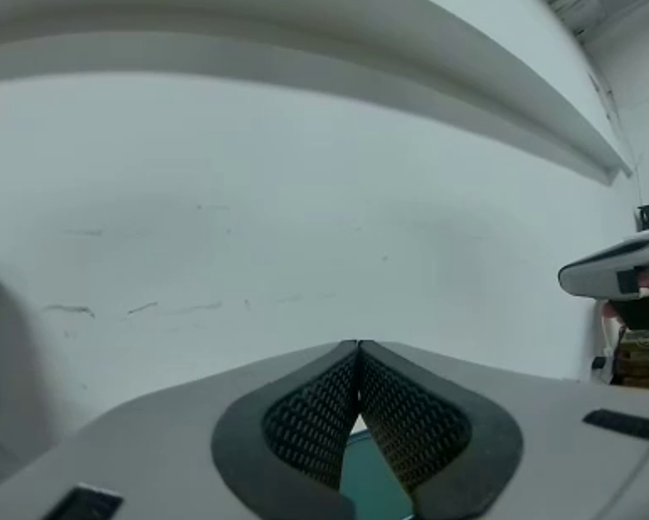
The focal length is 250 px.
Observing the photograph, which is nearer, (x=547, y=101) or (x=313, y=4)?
(x=313, y=4)

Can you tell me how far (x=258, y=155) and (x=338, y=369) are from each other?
33.4 centimetres

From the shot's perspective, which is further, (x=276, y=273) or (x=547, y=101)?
(x=547, y=101)

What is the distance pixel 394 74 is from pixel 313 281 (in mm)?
466

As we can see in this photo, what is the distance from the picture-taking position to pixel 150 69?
0.292 m

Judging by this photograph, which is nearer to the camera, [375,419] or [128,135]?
[375,419]

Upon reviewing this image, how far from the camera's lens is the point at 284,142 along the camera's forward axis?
36.5 cm

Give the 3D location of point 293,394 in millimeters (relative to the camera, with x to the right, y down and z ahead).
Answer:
(-11, 43, 80)

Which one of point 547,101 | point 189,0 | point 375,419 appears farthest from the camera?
point 547,101

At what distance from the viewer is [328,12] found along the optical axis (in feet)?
1.085

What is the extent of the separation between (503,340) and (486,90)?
2.269 feet

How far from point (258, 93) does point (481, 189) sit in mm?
525

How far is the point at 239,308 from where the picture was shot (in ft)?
1.106

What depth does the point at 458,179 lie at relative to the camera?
489 millimetres

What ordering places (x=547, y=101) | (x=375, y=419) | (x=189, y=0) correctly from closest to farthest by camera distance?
(x=375, y=419) → (x=189, y=0) → (x=547, y=101)

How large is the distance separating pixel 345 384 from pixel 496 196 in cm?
64.2

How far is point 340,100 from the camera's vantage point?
1.307ft

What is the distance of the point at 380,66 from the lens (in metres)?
0.432

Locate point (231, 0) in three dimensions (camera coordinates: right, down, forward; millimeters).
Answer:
(-180, -430, 293)

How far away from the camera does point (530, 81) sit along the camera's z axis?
1.522 feet

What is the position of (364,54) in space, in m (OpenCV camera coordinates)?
(0.073, -0.426, 0.419)

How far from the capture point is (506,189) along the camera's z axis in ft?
1.828

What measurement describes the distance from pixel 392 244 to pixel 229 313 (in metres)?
0.272
